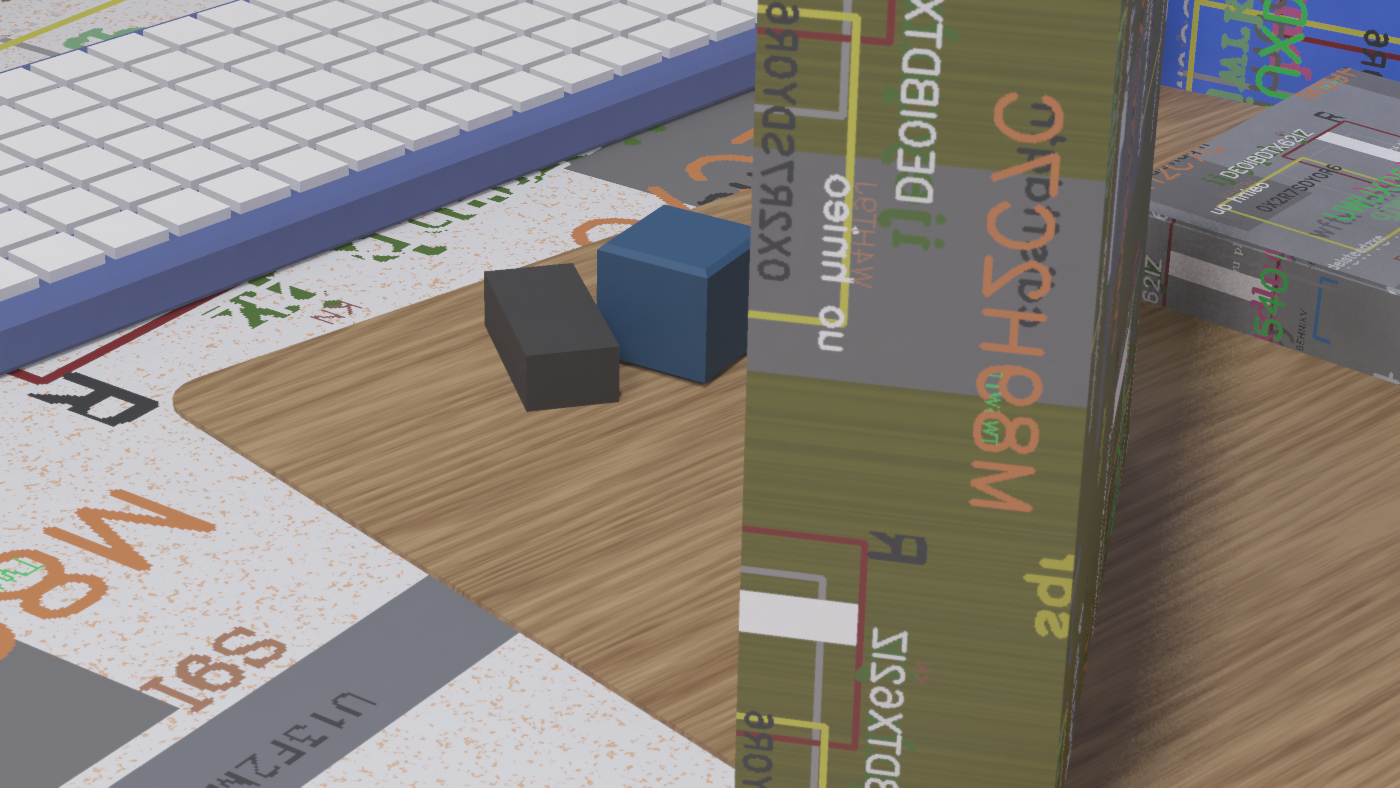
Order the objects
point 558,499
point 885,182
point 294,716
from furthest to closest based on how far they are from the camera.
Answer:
point 558,499 > point 294,716 > point 885,182

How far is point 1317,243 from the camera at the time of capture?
0.75 metres

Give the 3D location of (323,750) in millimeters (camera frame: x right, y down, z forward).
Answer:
(-70, 67, 594)

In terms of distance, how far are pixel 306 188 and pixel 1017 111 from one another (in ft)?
1.08

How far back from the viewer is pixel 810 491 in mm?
535

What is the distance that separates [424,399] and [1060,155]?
0.831 ft

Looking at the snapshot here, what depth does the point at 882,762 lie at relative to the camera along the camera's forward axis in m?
0.56

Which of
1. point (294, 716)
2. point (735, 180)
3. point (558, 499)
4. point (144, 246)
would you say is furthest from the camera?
point (735, 180)

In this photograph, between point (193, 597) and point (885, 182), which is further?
point (193, 597)

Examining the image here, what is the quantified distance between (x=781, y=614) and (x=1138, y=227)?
135 millimetres

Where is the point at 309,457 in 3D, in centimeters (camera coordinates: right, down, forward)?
(-8.5, 1.4, 69.3)

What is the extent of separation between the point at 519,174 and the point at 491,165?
1.1 cm

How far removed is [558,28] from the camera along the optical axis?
88.8cm

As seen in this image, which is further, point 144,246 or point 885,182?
point 144,246

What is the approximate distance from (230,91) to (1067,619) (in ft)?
1.24

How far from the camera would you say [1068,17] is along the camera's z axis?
0.49 m

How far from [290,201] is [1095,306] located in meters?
0.32

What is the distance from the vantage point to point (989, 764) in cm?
55.2

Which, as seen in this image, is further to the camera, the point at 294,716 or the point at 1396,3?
the point at 1396,3

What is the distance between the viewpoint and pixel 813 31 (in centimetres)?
49.8

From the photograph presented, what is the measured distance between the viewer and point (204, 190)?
78.5cm

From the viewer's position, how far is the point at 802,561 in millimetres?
541

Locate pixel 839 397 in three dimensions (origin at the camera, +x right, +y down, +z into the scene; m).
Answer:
(0.023, 0.001, 0.526)
